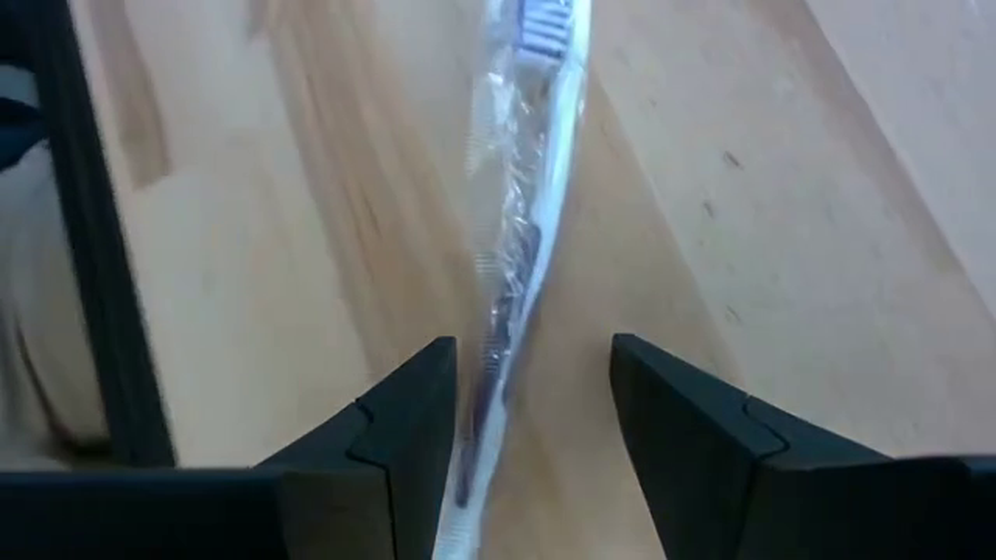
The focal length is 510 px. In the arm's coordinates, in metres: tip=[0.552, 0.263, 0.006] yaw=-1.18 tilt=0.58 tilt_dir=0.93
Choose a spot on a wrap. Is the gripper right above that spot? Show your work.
Wrap: pixel (466, 465)
Where the gripper would land: (544, 362)
Gap right in the image: about -0.015 m
Gap up in the image: about -0.021 m
Image right, in the arm's axes = (cos(yaw), sin(yaw)) = (cos(-1.18), sin(-1.18)) = (0.381, -0.925)
Image up, in the arm's axes = (-sin(yaw), cos(yaw)) = (0.925, 0.381)
Move = gap right * image right + gap up * image up = -0.015 * (0.381, -0.925) + (-0.021) * (0.925, 0.381) = (-0.025, 0.006) m
New position = tip + move = (0.552, 0.263) + (-0.025, 0.006) = (0.527, 0.269) m
Distance to move = sqrt((-0.025)^2 + 0.006^2) = 0.026 m
Lined up (within 0.02 m)? 0.026 >= 0.02, so no
